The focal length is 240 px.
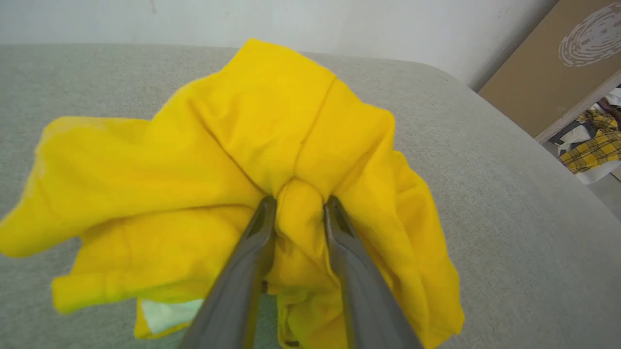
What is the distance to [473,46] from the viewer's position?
753mm

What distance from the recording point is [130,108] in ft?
0.538

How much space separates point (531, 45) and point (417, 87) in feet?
2.211

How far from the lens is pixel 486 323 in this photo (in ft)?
0.441

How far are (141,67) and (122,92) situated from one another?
47 mm

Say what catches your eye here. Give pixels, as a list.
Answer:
- garment (262, 126)
- brown board (548, 72)

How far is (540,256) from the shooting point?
183mm

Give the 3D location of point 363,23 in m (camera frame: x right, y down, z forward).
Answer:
(0.120, -0.315, 0.510)

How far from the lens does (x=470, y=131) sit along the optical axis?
291 millimetres

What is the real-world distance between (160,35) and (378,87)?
0.340 meters

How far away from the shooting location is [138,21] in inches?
13.19

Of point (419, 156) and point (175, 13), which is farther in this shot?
point (175, 13)

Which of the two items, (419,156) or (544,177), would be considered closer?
(419,156)

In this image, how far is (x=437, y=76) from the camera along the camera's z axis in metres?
0.417

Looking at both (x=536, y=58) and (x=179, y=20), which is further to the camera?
(x=536, y=58)

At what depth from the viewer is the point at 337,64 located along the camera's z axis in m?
0.337

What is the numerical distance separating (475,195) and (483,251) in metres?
0.057

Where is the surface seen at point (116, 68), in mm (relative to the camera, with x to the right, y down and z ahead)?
(-164, -86, 198)
